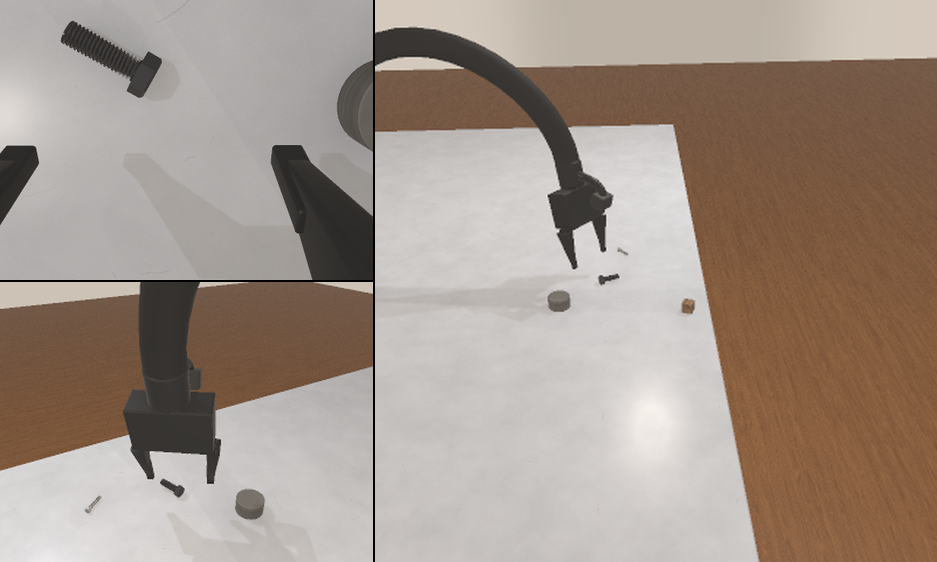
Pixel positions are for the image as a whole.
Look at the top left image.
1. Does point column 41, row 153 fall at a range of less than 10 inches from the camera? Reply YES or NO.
YES.
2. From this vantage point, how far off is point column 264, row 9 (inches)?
Approximately 6.1 inches.
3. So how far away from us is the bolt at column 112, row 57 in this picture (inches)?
Approximately 5.8 inches.
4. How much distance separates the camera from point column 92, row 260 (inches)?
Approximately 7.3 inches.
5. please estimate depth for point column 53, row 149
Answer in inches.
Approximately 6.7 inches.
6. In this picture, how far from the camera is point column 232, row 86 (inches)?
Approximately 6.4 inches.
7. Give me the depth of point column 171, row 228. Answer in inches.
Approximately 7.1 inches.
